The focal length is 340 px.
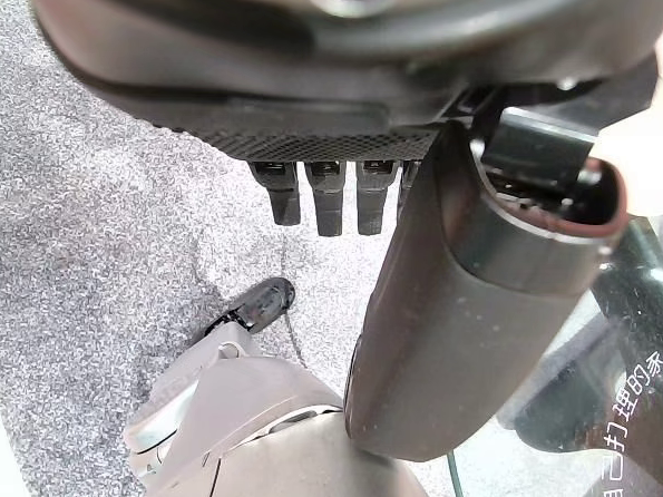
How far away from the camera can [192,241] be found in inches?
23.20

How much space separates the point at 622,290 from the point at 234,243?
1.790ft

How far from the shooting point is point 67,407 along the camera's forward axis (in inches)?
19.82

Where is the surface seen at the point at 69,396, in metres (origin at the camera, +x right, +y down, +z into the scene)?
(-0.380, 0.215, 0.507)

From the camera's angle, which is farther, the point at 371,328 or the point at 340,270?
the point at 340,270

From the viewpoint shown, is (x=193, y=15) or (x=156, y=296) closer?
(x=193, y=15)

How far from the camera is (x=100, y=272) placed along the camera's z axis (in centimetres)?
55.3

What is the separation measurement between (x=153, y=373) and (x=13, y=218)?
0.32m

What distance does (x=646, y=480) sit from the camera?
28.8 cm

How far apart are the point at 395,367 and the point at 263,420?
0.10 meters

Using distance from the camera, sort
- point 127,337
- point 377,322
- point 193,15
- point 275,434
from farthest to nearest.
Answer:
point 127,337
point 275,434
point 377,322
point 193,15

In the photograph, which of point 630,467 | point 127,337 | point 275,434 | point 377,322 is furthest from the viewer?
point 127,337

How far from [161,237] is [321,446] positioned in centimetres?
54.8

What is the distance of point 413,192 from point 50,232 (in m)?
0.66

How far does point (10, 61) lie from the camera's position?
23.14 inches

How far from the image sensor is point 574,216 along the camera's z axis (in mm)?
56

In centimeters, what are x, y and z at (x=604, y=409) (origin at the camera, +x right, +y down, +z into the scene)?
(25.8, 15.2, 30.2)

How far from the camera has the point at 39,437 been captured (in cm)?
49.0

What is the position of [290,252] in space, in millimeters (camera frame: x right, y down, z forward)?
(-75, 8, 616)

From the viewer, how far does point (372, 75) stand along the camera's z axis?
0.159 feet

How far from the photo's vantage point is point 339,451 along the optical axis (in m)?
0.11

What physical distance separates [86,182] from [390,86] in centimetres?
67.0
